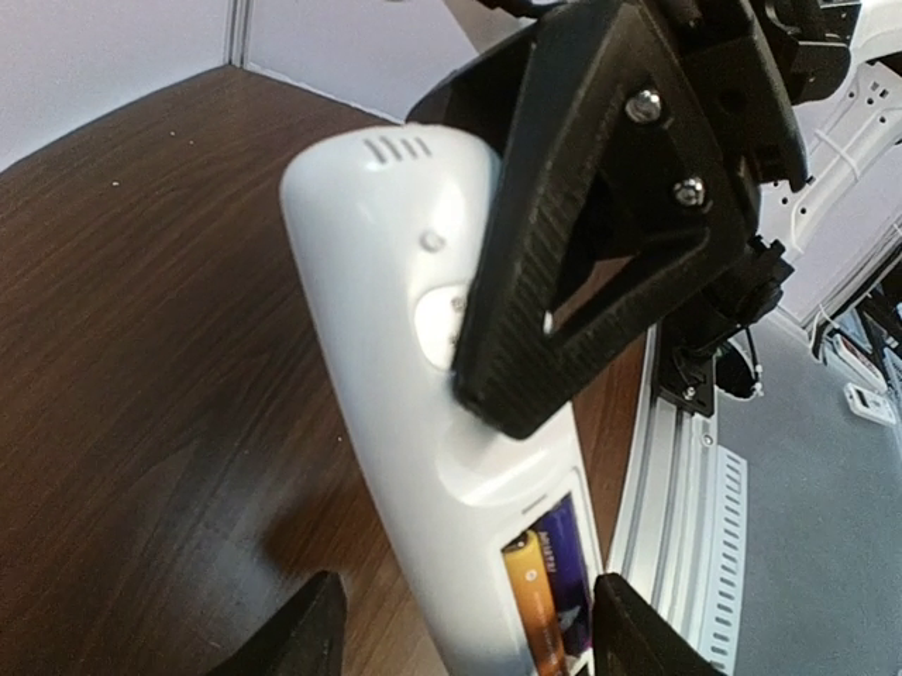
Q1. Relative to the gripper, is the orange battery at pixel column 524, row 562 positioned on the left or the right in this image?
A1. right

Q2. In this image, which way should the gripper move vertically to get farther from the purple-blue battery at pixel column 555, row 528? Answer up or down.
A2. down

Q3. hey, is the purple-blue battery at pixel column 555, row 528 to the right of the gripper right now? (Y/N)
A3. Y

